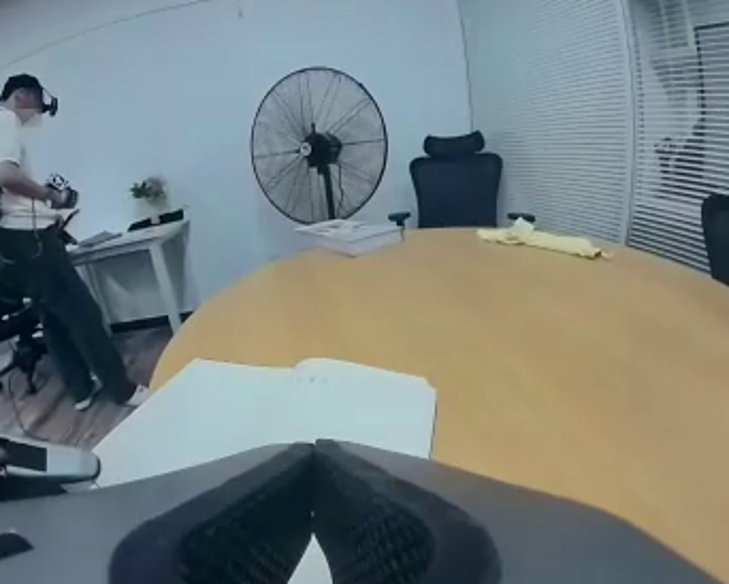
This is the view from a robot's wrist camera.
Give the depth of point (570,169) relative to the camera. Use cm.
Roughly 128.3 cm.

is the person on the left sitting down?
no, they're standing up.

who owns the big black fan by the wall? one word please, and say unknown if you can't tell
unknown

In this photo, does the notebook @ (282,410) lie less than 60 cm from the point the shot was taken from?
yes

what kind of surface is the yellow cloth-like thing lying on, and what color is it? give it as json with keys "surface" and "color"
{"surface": "table", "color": "light brown"}

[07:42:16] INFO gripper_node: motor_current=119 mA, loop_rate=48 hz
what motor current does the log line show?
the log line shows a motor current of 119 mA.

